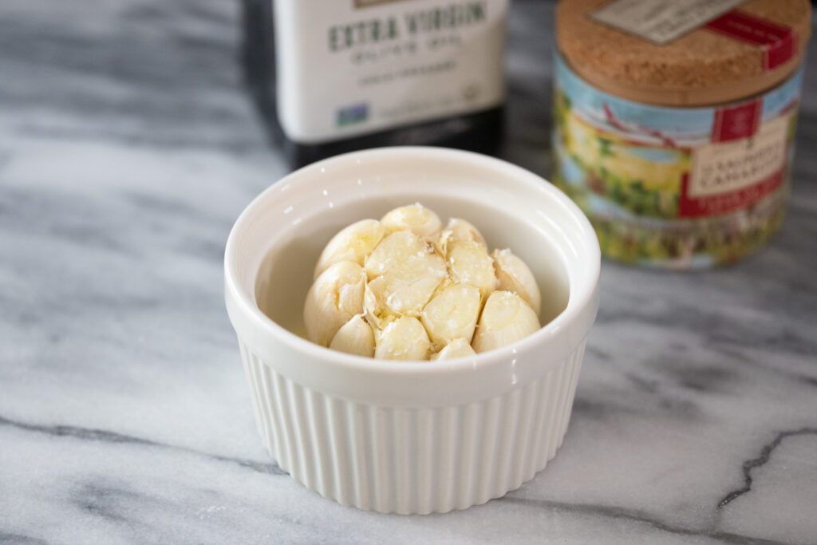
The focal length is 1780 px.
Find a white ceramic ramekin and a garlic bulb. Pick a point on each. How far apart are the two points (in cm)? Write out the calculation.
White ceramic ramekin: pixel (411, 402), depth ~ 40.6 cm
Garlic bulb: pixel (418, 290), depth ~ 43.4 cm
Offset across the image ~ 2.5 cm
Depth offset = 43.4 - 40.6 = 2.8 cm
Total distance = sqrt(offset across the image**2 + depth offset**2) = sqrt(2.5**2 + 2.8**2) = 3.8 cm
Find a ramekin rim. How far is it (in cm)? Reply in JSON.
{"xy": [437, 365], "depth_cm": 40.1}
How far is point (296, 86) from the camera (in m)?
0.519
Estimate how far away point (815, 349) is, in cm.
49.0
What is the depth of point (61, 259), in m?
0.523
